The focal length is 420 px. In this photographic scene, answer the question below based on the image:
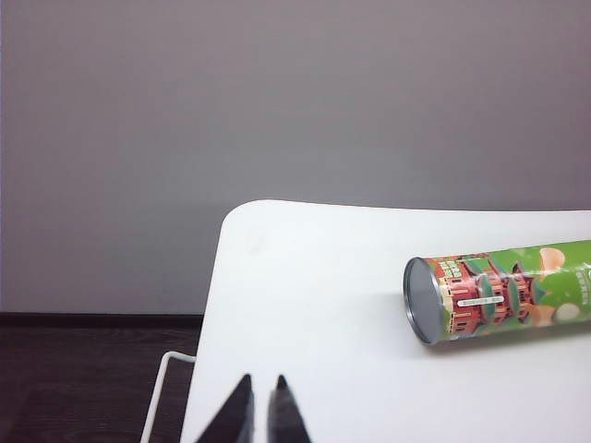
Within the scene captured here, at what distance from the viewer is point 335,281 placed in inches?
15.44

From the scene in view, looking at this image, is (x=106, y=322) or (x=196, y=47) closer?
(x=196, y=47)

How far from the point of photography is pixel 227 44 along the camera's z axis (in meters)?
0.713

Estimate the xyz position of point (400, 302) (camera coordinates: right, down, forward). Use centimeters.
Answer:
(8.7, 7.1, 37.5)

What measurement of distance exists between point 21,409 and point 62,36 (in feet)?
2.828

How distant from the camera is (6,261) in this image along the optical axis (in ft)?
3.436

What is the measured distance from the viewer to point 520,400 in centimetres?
30.3

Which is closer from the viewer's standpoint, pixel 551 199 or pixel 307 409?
pixel 307 409

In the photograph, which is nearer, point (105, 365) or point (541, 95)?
point (541, 95)

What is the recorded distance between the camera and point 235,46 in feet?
2.345

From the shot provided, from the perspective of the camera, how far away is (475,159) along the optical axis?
2.783 ft

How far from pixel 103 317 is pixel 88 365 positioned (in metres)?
0.135

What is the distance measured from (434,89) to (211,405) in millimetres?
663

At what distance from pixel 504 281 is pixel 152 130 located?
70.3 cm

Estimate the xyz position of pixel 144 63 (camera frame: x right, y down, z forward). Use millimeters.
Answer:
(-276, -277, 732)

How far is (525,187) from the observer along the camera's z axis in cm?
89.1

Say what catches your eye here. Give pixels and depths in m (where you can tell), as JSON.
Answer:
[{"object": "white wire rail", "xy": [155, 397]}, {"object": "tub", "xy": [503, 293], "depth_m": 0.303}]

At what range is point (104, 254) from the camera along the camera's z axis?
1.025 meters
